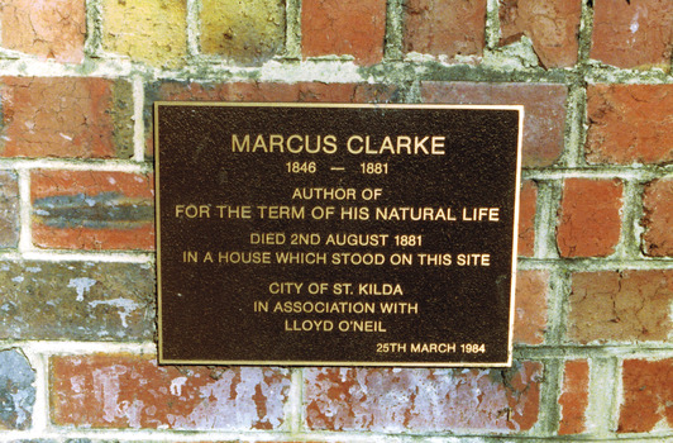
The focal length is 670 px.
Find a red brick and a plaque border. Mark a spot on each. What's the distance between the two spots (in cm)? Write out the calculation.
Red brick: pixel (267, 93), depth ≈ 63.1 cm
Plaque border: pixel (340, 105), depth ≈ 62.7 cm
Difference across the image ≈ 7.1 cm
Depth difference = 63.1 - 62.7 = 0.4 cm
Total distance = √(difference across the image² + depth difference²) = √(7.1² + 0.4²) = 7.1 cm
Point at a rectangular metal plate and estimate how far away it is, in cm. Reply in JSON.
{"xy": [337, 234], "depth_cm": 64.2}
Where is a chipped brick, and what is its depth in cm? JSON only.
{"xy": [163, 395], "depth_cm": 67.0}
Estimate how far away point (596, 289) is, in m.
0.65
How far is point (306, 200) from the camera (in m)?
0.64
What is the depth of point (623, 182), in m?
0.64
